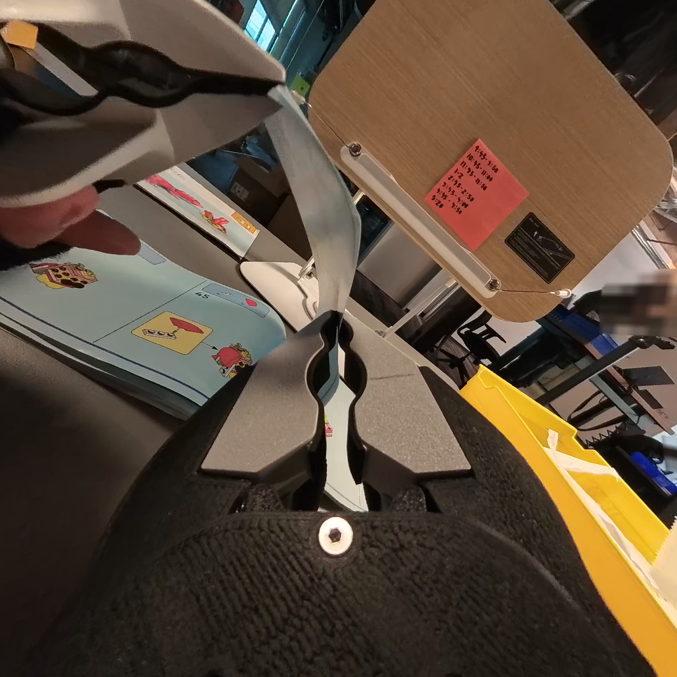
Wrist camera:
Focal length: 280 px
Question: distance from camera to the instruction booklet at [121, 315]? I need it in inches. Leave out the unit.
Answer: 7

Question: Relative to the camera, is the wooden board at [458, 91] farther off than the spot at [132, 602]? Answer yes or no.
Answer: yes

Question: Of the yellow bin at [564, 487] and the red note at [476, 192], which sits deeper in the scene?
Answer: red note

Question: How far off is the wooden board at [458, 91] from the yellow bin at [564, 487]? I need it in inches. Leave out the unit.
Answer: 14

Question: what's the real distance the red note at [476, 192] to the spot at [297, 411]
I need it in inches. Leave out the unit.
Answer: 12

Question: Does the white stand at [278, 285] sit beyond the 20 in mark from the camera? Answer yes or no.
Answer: no

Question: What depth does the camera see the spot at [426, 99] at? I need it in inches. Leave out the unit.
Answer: 11

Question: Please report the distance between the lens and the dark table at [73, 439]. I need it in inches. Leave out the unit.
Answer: 5

